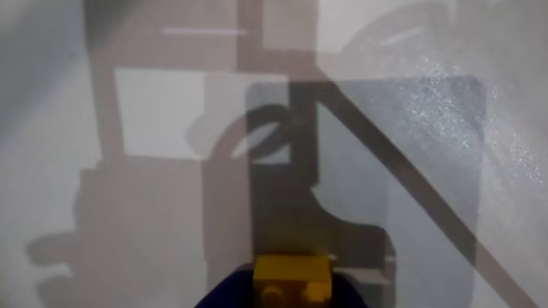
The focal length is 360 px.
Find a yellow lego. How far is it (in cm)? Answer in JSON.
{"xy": [292, 286], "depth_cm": 8.1}
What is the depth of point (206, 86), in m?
0.081
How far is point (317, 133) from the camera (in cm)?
8.2
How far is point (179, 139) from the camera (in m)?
0.085
